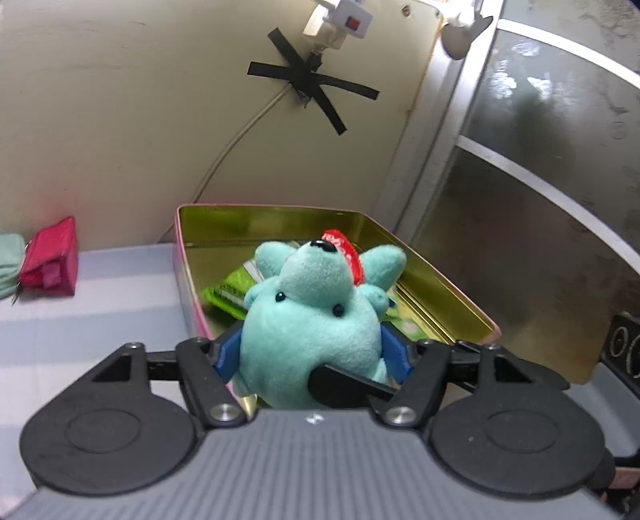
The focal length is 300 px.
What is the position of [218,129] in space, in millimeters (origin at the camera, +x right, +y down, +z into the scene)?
(-122, -164, 339)

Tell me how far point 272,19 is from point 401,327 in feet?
1.318

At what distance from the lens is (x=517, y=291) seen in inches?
16.97

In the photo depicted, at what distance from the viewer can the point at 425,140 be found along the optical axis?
1.659 ft

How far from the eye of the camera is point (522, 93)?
366mm

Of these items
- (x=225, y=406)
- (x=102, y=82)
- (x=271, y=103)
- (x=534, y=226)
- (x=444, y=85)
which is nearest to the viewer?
(x=225, y=406)

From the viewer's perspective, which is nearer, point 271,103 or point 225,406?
point 225,406

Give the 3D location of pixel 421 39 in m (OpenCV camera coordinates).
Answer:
(0.196, -0.401, 0.408)

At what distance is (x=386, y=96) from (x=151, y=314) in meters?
0.482

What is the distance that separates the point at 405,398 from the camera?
6.7cm

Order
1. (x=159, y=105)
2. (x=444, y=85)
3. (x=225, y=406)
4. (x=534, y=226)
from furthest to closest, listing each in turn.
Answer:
(x=444, y=85)
(x=534, y=226)
(x=159, y=105)
(x=225, y=406)

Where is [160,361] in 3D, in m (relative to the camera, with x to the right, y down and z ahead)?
(-0.052, 0.035, 0.087)

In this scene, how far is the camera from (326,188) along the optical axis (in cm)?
50.3

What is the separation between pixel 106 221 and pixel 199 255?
0.448 ft

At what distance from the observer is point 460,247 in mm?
517

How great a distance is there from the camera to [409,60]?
16.83 inches

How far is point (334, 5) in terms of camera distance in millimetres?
251

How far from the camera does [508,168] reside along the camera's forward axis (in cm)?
42.1

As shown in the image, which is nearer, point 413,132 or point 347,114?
point 347,114

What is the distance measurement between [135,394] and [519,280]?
545mm

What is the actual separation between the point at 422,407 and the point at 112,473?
0.071 meters

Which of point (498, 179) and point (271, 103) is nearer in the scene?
point (271, 103)

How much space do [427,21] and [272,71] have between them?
334 mm
